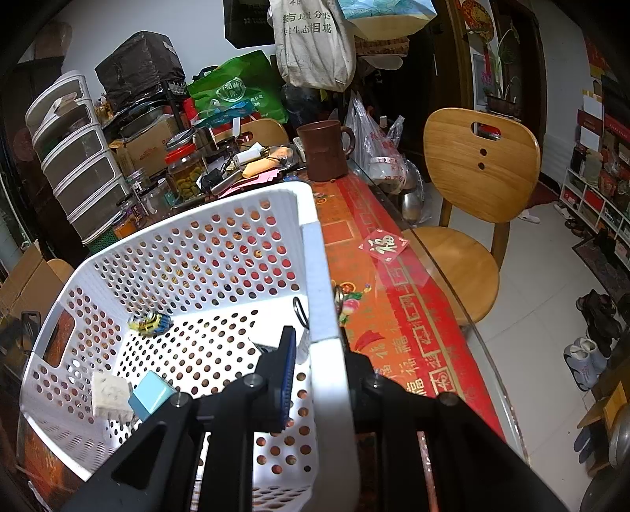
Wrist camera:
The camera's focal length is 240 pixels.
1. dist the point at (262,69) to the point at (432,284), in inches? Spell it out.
Forty-three inches
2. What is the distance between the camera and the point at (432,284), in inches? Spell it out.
Nine inches
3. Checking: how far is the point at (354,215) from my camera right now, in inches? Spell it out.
Fourteen inches
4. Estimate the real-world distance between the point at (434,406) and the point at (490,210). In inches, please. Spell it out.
Thirty-two inches
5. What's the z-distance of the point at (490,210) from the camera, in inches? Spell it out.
Twenty-four inches
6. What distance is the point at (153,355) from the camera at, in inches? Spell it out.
Nine inches
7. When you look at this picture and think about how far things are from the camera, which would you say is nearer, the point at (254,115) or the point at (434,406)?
The point at (434,406)
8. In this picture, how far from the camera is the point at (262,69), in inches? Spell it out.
Thirty inches
